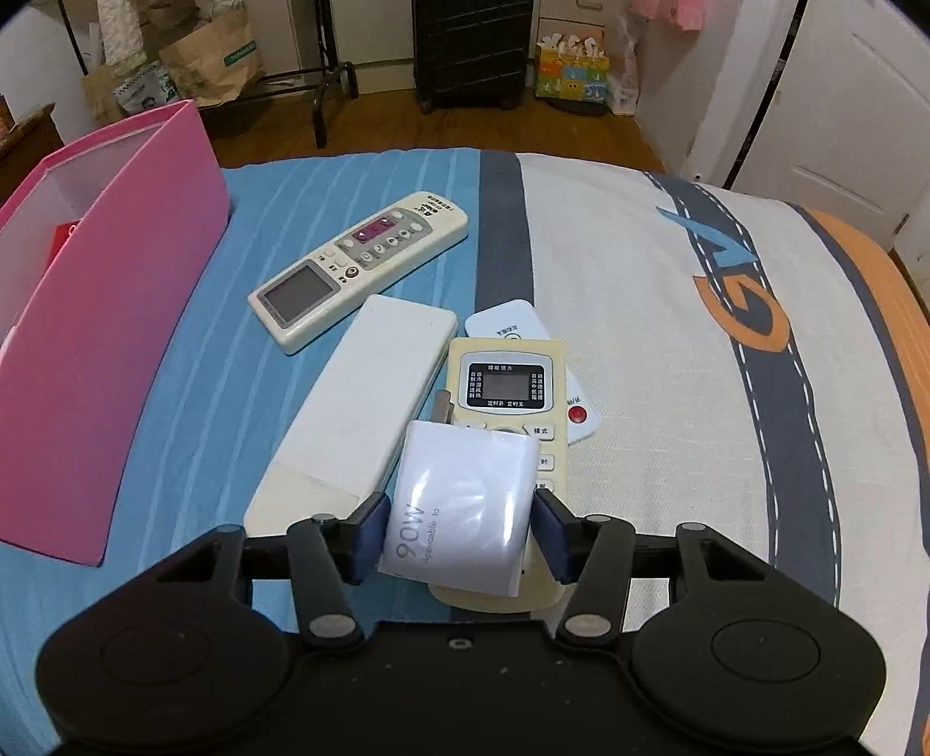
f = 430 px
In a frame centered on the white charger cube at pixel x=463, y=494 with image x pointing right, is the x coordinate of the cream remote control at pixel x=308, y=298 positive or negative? Negative
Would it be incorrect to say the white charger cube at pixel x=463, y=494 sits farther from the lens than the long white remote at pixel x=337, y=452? Yes
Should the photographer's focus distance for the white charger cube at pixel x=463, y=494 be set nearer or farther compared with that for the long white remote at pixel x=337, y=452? Nearer
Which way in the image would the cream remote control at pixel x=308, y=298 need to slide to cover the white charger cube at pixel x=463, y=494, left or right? Right
